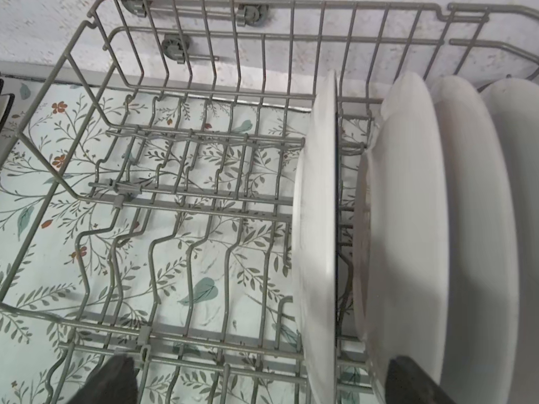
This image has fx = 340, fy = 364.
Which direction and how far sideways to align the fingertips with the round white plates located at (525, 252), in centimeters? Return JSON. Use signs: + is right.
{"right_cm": 9.6}

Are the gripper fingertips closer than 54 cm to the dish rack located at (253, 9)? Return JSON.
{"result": true}

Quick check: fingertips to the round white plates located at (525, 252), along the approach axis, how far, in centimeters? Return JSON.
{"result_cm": 3.6}

